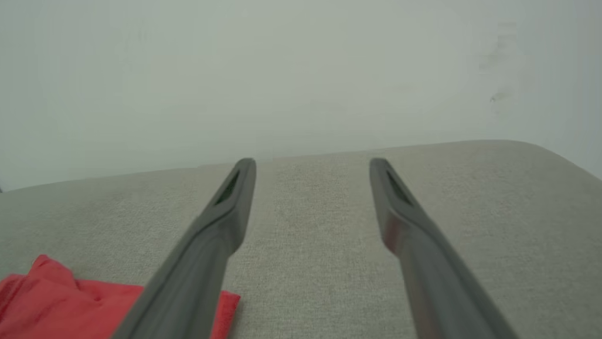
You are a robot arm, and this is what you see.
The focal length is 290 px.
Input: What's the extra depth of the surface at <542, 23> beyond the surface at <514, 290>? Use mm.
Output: 292 mm
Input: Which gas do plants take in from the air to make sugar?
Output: Carbon dioxide
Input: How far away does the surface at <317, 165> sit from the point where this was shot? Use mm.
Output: 458 mm
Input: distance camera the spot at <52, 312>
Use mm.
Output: 238 mm
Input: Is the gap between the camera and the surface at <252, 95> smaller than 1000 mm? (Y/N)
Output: Y
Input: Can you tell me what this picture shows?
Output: Two dark gripper fingers reach over a grey, textured surface with a red cloth at the lower left and a plain pale wall behind.
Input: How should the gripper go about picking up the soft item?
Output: It should pinch a raised fold or a loose corner and lift slowly so the material doesn't slip out.
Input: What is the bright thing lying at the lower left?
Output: It looks like a piece of soft, crumpled red fabric.
